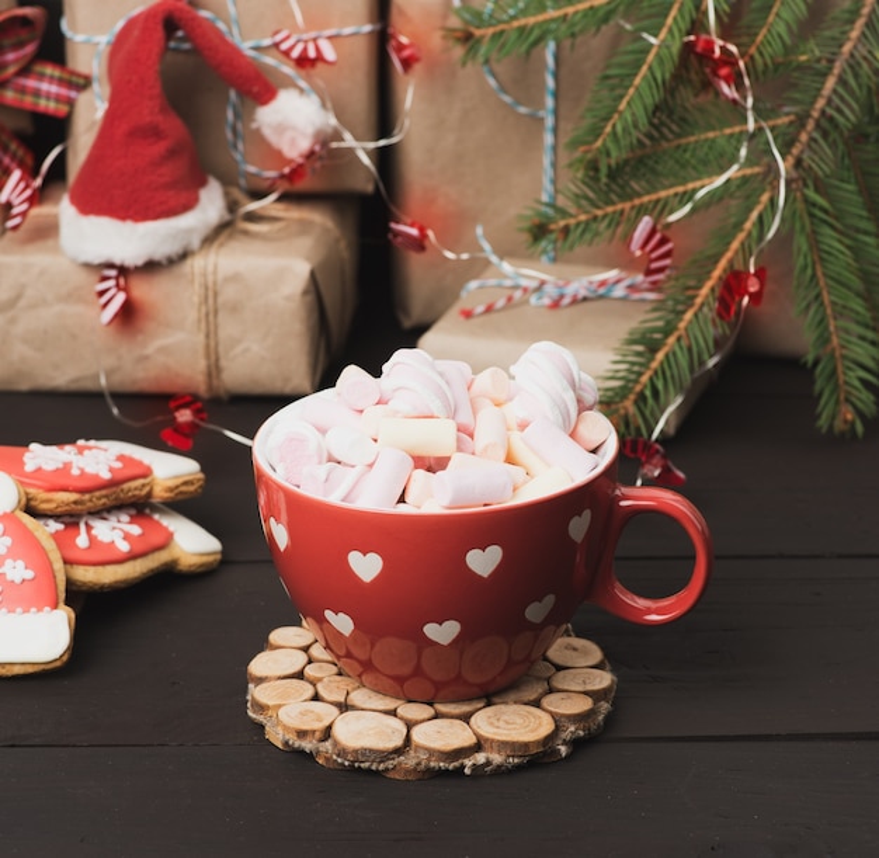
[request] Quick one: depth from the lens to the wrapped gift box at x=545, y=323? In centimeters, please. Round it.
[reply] about 88 cm
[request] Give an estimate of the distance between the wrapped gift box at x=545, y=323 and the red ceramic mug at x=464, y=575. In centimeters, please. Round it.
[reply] about 30 cm
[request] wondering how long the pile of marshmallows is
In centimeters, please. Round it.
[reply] about 11 cm
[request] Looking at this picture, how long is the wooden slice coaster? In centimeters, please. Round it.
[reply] about 11 cm
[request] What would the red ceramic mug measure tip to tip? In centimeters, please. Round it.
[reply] about 13 cm
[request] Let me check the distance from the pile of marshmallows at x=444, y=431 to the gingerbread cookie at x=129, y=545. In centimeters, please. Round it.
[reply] about 15 cm
